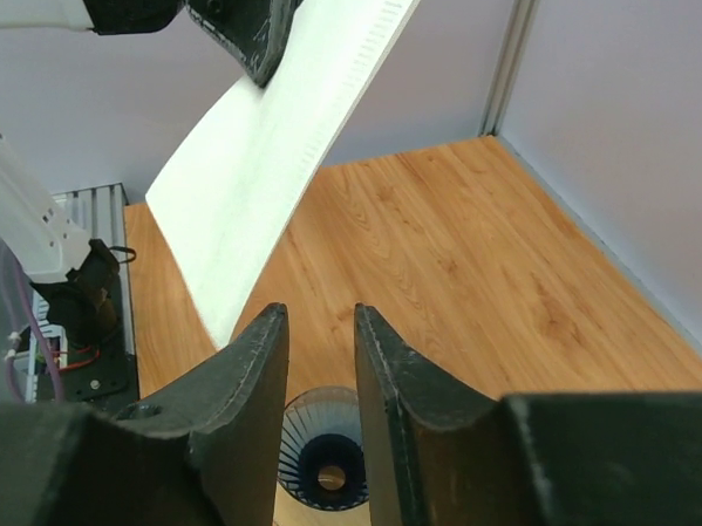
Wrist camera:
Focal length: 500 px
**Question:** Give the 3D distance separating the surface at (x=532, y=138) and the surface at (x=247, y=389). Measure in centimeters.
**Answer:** 96.7 cm or so.

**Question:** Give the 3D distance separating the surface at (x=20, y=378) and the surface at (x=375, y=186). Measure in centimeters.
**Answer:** 60.5 cm or so.

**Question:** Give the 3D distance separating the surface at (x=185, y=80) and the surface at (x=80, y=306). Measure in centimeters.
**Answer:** 40.1 cm or so.

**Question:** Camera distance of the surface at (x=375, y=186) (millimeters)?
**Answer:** Approximately 891 mm.

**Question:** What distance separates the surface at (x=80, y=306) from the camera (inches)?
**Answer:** About 21.8 in from the camera.

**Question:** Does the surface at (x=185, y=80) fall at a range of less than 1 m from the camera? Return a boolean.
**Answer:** True

